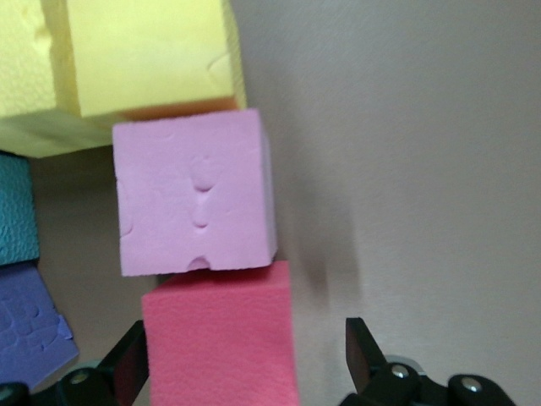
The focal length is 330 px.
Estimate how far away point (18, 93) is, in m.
0.129
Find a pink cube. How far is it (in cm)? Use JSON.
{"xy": [194, 194], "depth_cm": 12.6}
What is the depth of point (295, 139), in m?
0.187
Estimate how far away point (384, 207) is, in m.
0.184
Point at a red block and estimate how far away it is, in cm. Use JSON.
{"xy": [219, 343], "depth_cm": 12.0}
